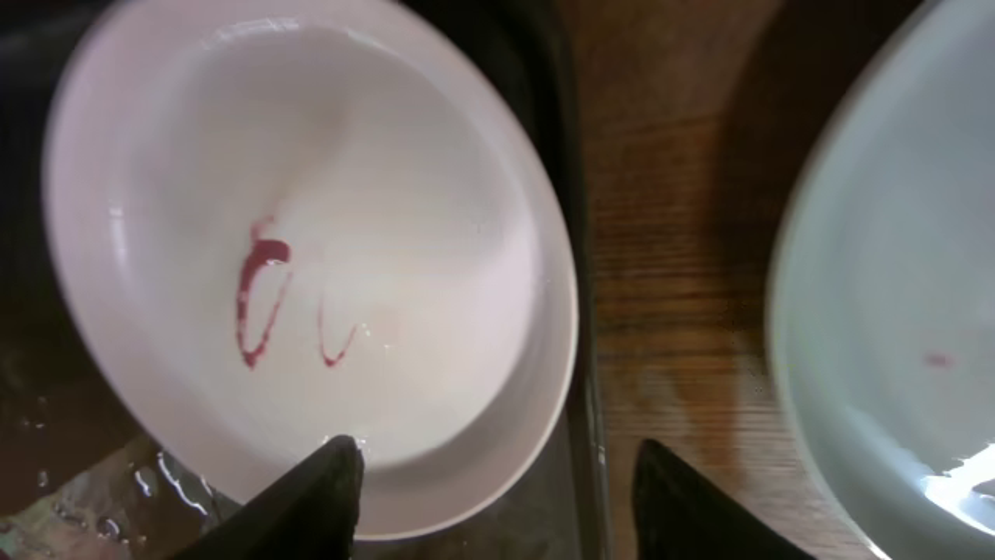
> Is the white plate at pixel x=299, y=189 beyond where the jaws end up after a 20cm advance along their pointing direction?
No
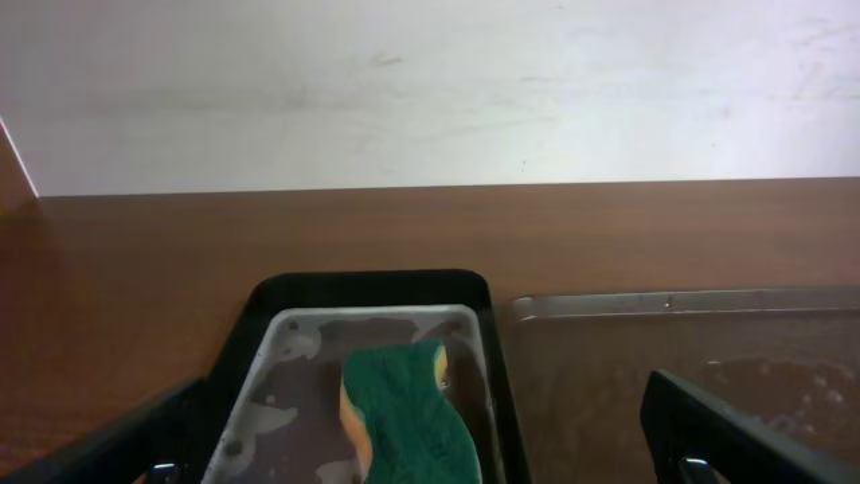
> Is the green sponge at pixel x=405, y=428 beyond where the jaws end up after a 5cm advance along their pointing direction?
Yes
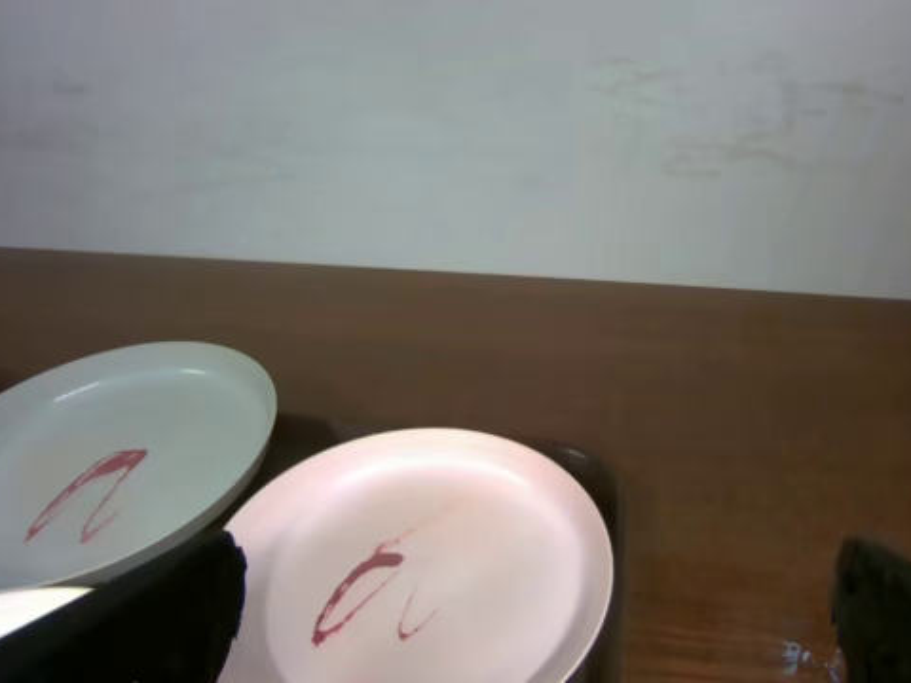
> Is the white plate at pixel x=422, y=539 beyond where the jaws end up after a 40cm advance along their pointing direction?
No
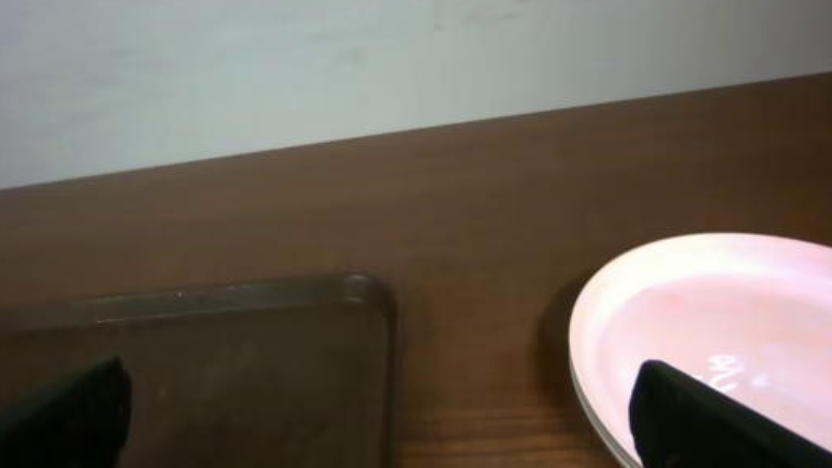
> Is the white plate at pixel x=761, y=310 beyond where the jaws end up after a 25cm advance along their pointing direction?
No
